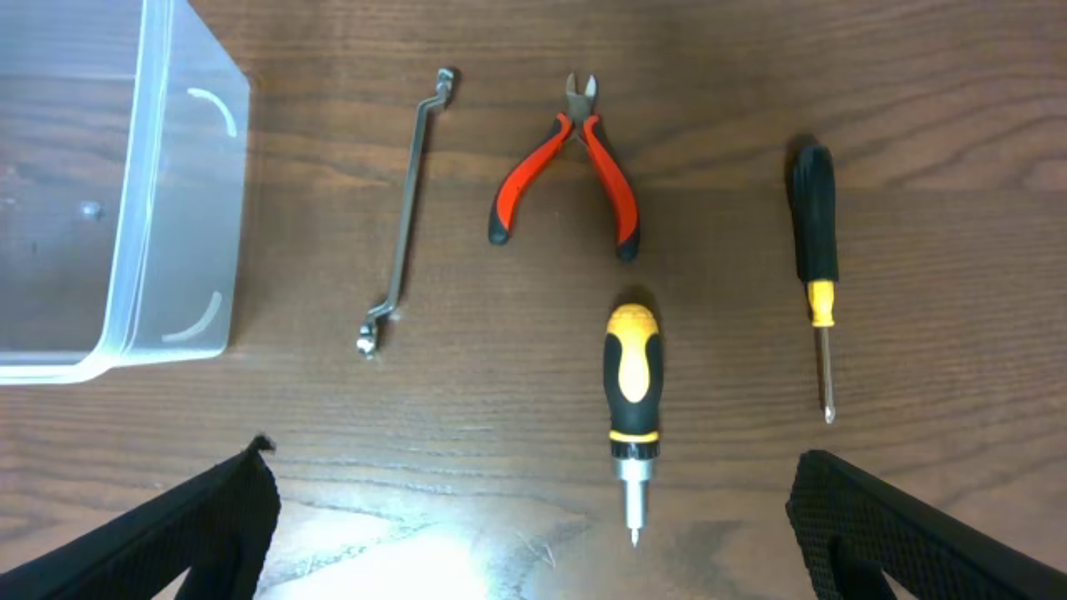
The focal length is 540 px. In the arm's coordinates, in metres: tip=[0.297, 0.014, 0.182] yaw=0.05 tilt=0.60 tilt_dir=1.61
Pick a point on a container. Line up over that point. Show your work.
Container: pixel (97, 199)
Going straight down, the gripper lands at: (525, 427)
Offset right in the image ≈ -0.240 m
Offset up in the image ≈ 0.121 m
Image right, in the arm's axes = (cos(yaw), sin(yaw)) = (cos(0.05), sin(0.05)) = (0.999, 0.050)
Image up, in the arm's axes = (-sin(yaw), cos(yaw)) = (-0.050, 0.999)
Move = offset right × image right + offset up × image up = -0.240 × (0.999, 0.050) + 0.121 × (-0.050, 0.999) = (-0.246, 0.109) m
New position = tip + move = (0.297, 0.014) + (-0.246, 0.109) = (0.051, 0.123) m
Length of the move = √((-0.246)² + 0.109²) = 0.269 m
Lined up before moving (within 0.02 m)? 0.269 ≥ 0.02, so no
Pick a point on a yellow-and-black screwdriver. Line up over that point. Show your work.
Yellow-and-black screwdriver: pixel (631, 340)
Going straight down, the gripper lands at: (525, 427)
Offset right in the image ≈ 0.050 m
Offset up in the image ≈ 0.043 m
Image right, in the arm's axes = (cos(yaw), sin(yaw)) = (cos(0.05), sin(0.05)) = (0.999, 0.050)
Image up, in the arm's axes = (-sin(yaw), cos(yaw)) = (-0.050, 0.999)
Move = offset right × image right + offset up × image up = 0.050 × (0.999, 0.050) + 0.043 × (-0.050, 0.999) = (0.048, 0.045) m
New position = tip + move = (0.297, 0.014) + (0.048, 0.045) = (0.345, 0.059) m
Length of the move = √(0.048² + 0.045²) = 0.066 m
Lined up before moving (within 0.02 m)? 0.066 ≥ 0.02, so no
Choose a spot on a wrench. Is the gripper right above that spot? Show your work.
Wrench: pixel (435, 102)
Going straight down, the gripper lands at: (525, 427)
Offset right in the image ≈ -0.053 m
Offset up in the image ≈ 0.179 m
Image right, in the arm's axes = (cos(yaw), sin(yaw)) = (cos(0.05), sin(0.05)) = (0.999, 0.050)
Image up, in the arm's axes = (-sin(yaw), cos(yaw)) = (-0.050, 0.999)
Move = offset right × image right + offset up × image up = -0.053 × (0.999, 0.050) + 0.179 × (-0.050, 0.999) = (-0.062, 0.176) m
New position = tip + move = (0.297, 0.014) + (-0.062, 0.176) = (0.235, 0.190) m
Length of the move = √((-0.062)² + 0.176²) = 0.187 m
Lined up (within 0.02 m)? 0.187 ≥ 0.02, so no
